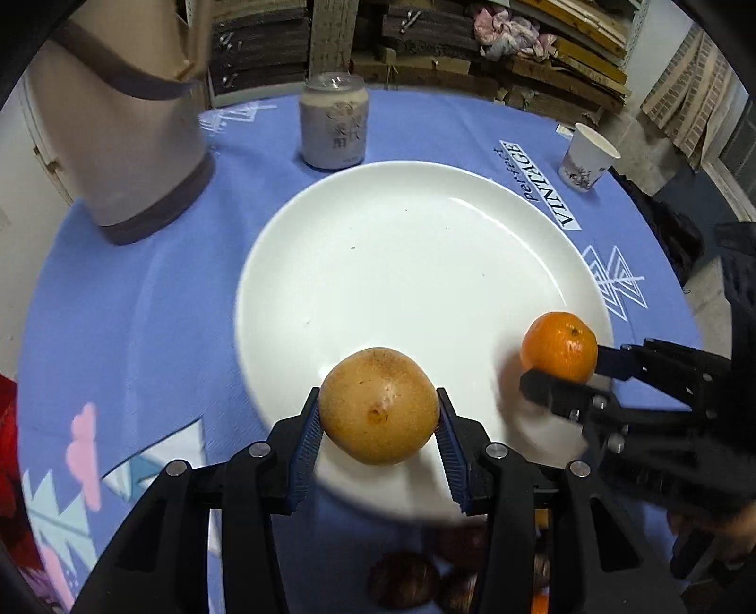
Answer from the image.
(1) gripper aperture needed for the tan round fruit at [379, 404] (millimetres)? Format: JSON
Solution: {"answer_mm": 43}
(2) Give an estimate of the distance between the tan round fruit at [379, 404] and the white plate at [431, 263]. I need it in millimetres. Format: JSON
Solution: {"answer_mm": 139}
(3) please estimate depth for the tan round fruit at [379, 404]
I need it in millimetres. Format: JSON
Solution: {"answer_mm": 93}
